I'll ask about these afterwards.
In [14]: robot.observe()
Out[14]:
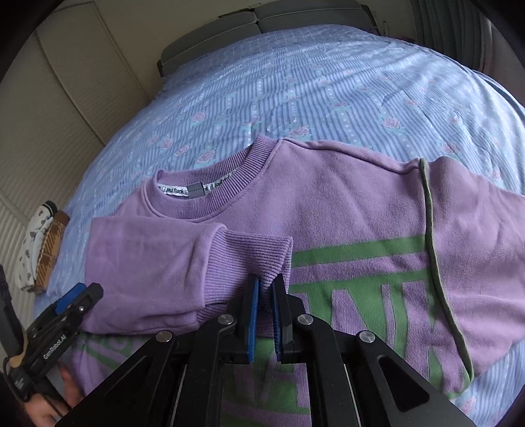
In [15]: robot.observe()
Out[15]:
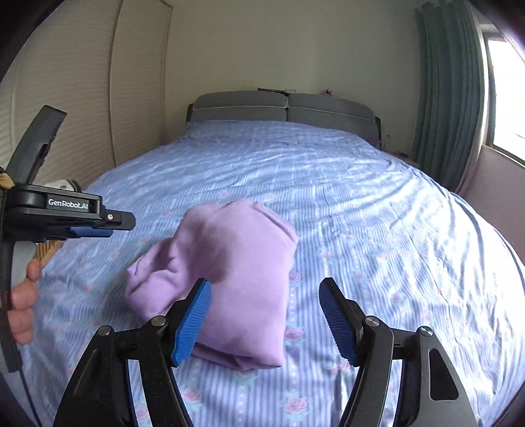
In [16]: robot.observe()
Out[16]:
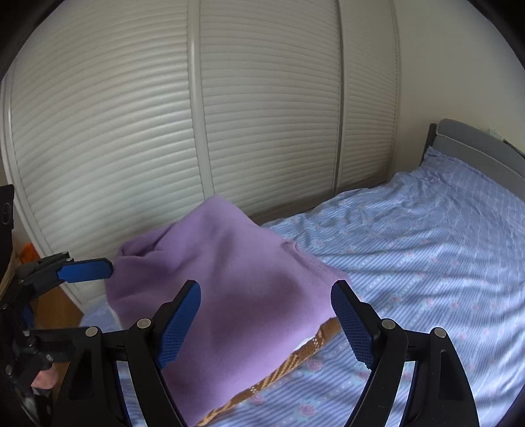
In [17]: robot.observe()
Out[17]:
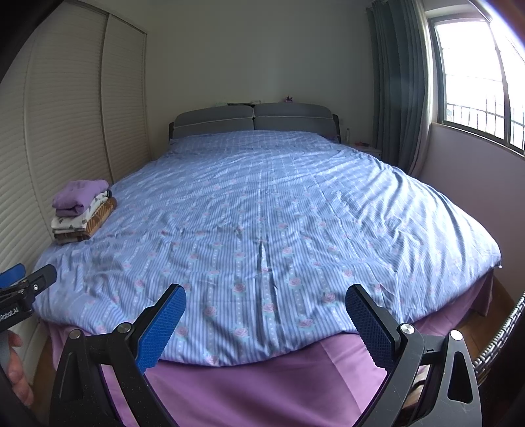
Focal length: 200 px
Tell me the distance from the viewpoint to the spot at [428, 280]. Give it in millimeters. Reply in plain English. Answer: Seen from the camera, the spot at [428, 280] lies at a depth of 240 mm.
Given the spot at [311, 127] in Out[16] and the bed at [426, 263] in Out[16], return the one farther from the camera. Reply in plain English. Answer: Of the spot at [311, 127] in Out[16] and the bed at [426, 263] in Out[16], the more remote from the camera is the spot at [311, 127] in Out[16].
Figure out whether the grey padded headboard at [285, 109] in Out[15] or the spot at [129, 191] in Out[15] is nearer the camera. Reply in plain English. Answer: The nearer to the camera, of the spot at [129, 191] in Out[15] and the grey padded headboard at [285, 109] in Out[15], is the spot at [129, 191] in Out[15].
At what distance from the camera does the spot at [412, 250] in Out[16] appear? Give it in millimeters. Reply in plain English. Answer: The distance between the lens and the spot at [412, 250] in Out[16] is 347 mm.
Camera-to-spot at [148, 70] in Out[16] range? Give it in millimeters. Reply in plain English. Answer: The spot at [148, 70] in Out[16] sits 451 mm from the camera.
